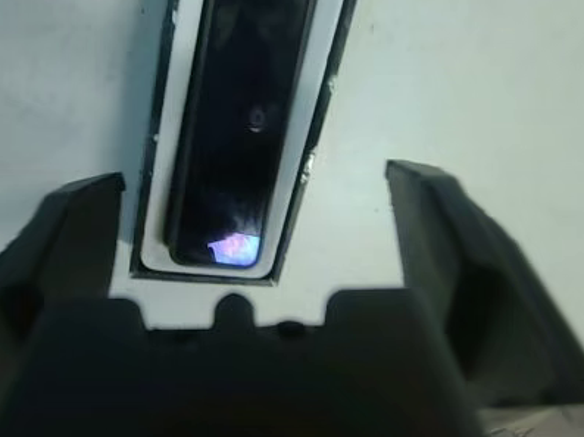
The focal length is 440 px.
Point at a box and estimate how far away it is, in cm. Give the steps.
Position in the image: (333, 38)
Edge pixels: (159, 74), (325, 100)
Apparent size = sqrt((325 - 159)**2 + (100 - 74)**2) = 168 px
Real size ~ 4.7 cm
Distance from the camera = focal length * real size / apparent size = 440 * 4.7 / 168 = 12.3 cm
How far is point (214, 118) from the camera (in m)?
0.123
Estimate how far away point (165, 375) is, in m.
0.052
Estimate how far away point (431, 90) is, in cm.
15.9
